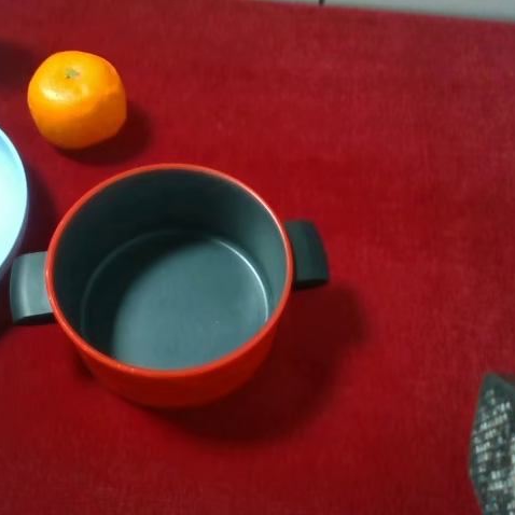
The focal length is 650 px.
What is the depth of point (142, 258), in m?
0.46
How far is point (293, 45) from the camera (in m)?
0.57
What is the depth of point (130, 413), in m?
0.41
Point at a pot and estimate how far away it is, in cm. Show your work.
Pixel: (171, 389)
Endpoints: (74, 204), (267, 353)
Apparent size = √((267 − 74)² + (353 − 204)²) = 244 px
True size ≈ 14.9 cm
Distance = focal length × true size ÷ apparent size = 650 × 14.9 ÷ 244 = 39.7 cm
